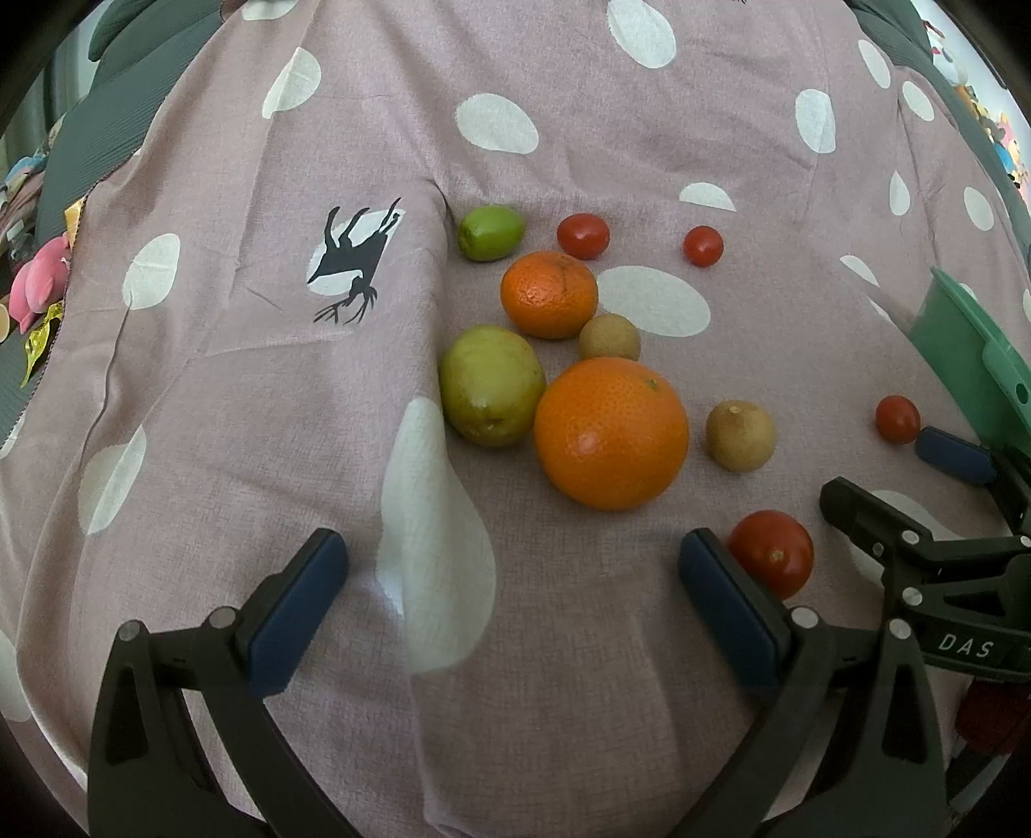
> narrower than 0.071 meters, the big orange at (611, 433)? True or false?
true
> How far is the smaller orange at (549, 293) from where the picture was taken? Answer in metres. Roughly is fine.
0.15 meters
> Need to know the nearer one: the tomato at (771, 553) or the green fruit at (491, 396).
the tomato
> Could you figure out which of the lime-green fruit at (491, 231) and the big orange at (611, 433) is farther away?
the lime-green fruit
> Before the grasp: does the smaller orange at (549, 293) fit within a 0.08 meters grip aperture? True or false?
true
